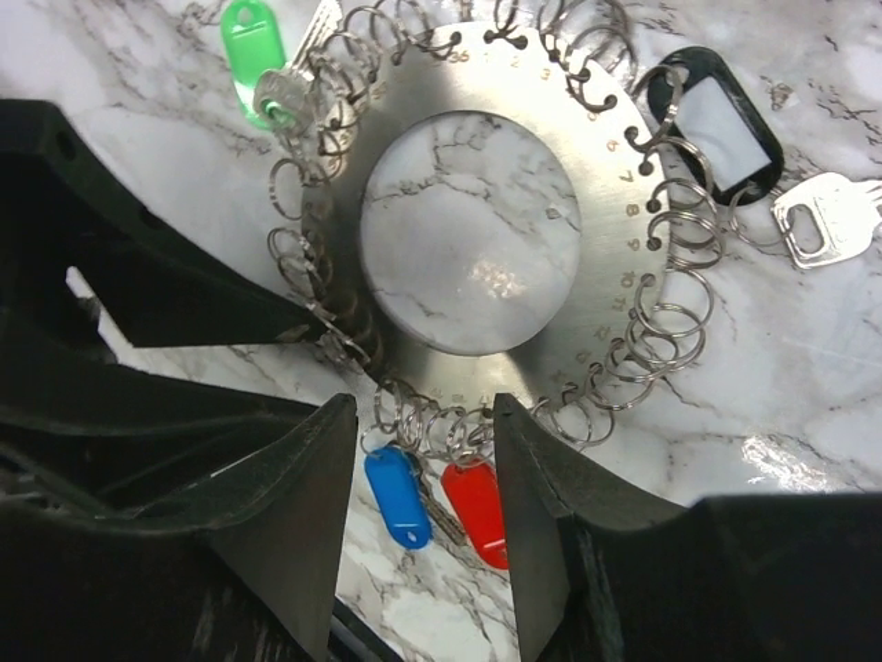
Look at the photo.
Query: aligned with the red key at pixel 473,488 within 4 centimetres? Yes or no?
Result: no
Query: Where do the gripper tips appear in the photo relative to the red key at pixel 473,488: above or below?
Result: above
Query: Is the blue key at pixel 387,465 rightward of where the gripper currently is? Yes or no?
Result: no
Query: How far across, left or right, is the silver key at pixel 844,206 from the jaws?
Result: right by 11.6 centimetres
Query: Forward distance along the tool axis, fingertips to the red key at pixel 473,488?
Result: 1.0 centimetres
